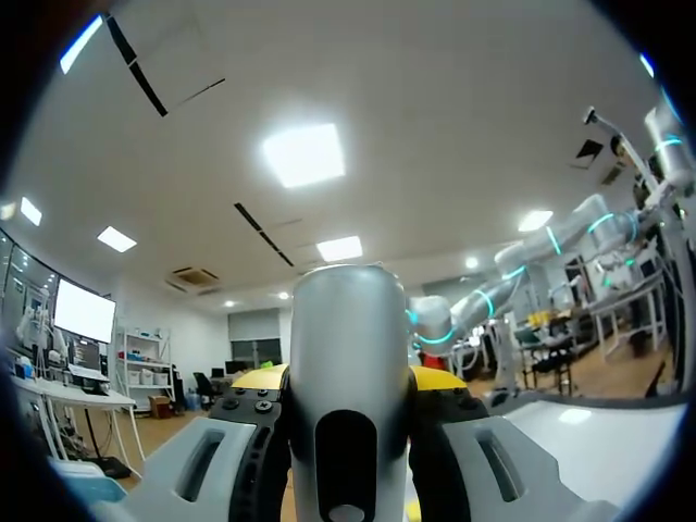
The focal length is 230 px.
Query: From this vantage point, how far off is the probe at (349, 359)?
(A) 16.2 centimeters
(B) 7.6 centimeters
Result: (B)
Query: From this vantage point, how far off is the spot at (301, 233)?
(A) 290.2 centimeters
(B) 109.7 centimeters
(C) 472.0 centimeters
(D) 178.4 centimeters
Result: (A)
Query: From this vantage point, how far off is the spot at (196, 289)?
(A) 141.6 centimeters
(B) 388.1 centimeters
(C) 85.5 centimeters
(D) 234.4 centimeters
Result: (B)
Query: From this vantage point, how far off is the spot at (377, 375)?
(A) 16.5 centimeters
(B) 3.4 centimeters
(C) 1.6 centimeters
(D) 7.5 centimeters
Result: (D)
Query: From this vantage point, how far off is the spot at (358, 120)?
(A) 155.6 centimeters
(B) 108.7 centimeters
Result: (A)
